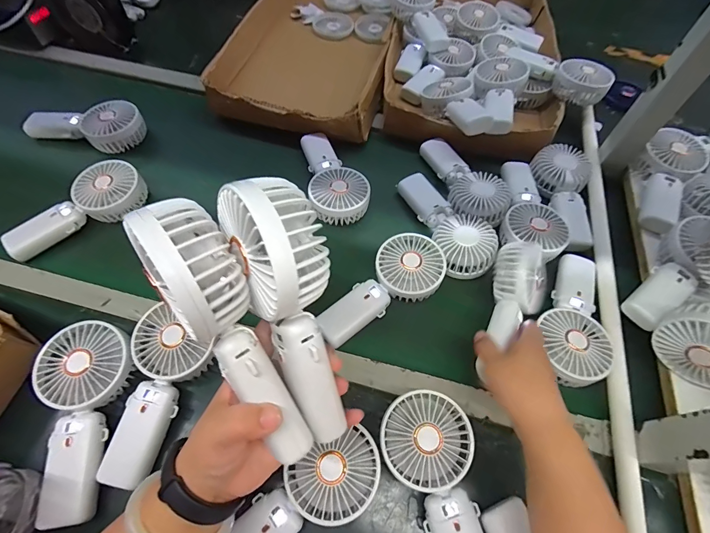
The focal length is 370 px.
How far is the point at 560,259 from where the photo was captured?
0.508 metres

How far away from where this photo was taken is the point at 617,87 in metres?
0.710

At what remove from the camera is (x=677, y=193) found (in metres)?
0.512

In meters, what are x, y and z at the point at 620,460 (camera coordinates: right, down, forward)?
(0.272, 0.198, 0.375)

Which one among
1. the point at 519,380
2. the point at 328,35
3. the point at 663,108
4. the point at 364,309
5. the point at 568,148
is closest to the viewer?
the point at 519,380

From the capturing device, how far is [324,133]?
0.606 m

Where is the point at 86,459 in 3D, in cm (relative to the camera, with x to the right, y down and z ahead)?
(-25.1, 18.1, 34.2)

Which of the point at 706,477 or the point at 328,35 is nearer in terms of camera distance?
the point at 706,477

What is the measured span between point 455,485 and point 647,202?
0.468 m

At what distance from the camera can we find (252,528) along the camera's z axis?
0.318 m

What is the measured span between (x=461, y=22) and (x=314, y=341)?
79.2 centimetres

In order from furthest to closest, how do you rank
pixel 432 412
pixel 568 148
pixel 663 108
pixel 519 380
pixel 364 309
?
pixel 568 148
pixel 663 108
pixel 364 309
pixel 432 412
pixel 519 380

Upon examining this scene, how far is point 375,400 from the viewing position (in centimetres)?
41.0

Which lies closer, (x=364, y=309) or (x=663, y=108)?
(x=364, y=309)

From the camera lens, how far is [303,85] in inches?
34.29

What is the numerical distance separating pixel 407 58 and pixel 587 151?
0.371 m

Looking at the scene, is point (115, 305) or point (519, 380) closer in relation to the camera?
point (519, 380)

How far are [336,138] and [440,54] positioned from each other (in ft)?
0.913

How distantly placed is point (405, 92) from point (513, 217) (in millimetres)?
318

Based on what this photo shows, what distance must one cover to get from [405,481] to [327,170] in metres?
0.410

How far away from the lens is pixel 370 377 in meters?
0.425

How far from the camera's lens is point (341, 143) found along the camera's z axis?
612 mm

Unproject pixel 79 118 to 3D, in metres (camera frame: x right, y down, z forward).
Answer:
(-0.433, -0.233, 0.576)
